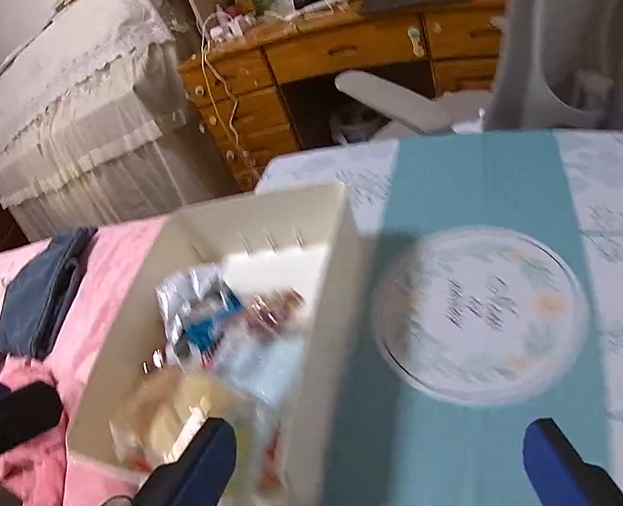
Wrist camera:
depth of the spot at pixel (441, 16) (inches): 37.4
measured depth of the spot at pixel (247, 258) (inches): 20.3
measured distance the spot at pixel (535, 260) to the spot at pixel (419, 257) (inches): 4.8
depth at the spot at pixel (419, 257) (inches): 16.6
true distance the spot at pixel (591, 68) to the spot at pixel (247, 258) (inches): 27.7
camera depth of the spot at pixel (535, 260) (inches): 14.4
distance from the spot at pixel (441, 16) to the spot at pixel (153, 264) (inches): 38.1
